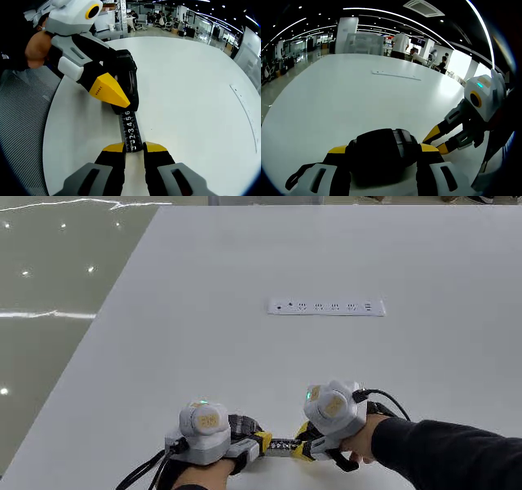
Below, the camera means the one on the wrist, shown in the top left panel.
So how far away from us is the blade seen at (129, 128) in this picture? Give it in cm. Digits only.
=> 12
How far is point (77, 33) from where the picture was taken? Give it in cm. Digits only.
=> 10
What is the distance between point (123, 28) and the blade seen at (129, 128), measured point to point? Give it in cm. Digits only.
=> 94
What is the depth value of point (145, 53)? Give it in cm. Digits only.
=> 29
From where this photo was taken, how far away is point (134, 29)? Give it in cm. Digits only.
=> 315
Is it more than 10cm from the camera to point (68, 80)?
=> yes
